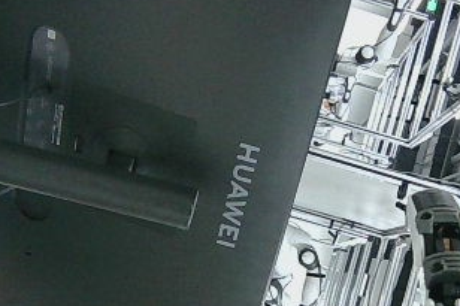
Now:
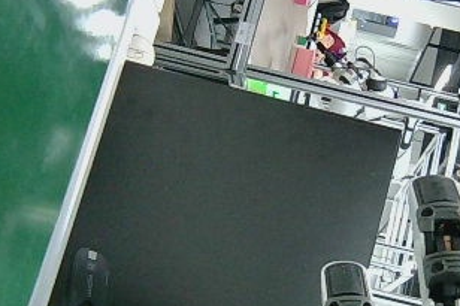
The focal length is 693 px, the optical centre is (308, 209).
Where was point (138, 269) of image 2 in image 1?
[99, 50]
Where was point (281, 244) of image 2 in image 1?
[247, 25]
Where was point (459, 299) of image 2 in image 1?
on the gripper
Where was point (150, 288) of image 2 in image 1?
[111, 71]
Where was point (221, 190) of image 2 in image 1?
out of view
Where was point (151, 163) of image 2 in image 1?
out of view
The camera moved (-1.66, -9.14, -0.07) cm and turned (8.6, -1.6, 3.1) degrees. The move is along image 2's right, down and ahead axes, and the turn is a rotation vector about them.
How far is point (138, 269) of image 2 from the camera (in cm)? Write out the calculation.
Match in image 1: (99, 50)
Lens distortion: small
With the camera's turn undone = (99, 50) rotated by (-8.6, 1.6, -3.1) degrees = (119, 168)
Shift in y = 168 - 269 = -101 px
Pixels from centre = 168 - 209 = -41 px
Depth = (focal length * move down - pixels from centre * move ahead) / shift = (693 * (-9.14) - (-41) * (-0.07)) / (-101) = (-6334.02 - 2.87) / (-101) = -6336.89 / (-101) = 62.7 cm
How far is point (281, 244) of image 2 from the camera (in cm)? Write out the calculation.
Match in image 1: (247, 25)
Lens distortion: small
With the camera's turn undone = (247, 25) rotated by (-8.6, 1.6, -3.1) degrees = (261, 136)
Shift in y = 136 - 244 = -108 px
Pixels from centre = 136 - 209 = -73 px
Depth = (focal length * move down - pixels from centre * move ahead) / shift = (693 * (-9.14) - (-73) * (-0.07)) / (-108) = (-6334.02 - 5.11) / (-108) = -6339.13 / (-108) = 58.7 cm
